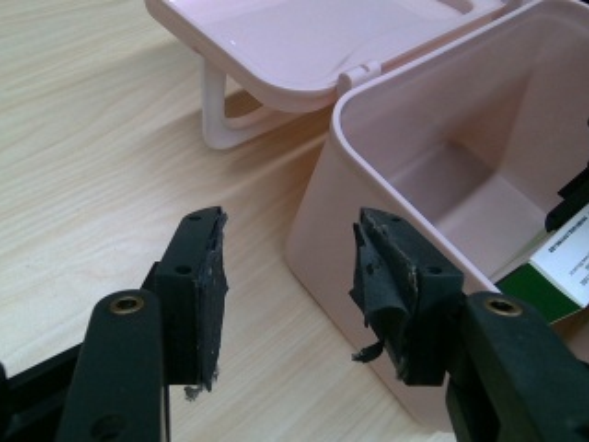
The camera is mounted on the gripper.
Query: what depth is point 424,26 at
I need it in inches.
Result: approx. 10.2 inches
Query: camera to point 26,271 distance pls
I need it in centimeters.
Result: approx. 22.7 centimeters
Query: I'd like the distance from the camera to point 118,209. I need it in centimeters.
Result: approx. 26.1 centimeters
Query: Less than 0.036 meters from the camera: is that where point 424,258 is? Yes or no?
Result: no
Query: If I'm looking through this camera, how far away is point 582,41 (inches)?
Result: approx. 10.6 inches
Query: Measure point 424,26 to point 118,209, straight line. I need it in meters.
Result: approx. 0.230 meters
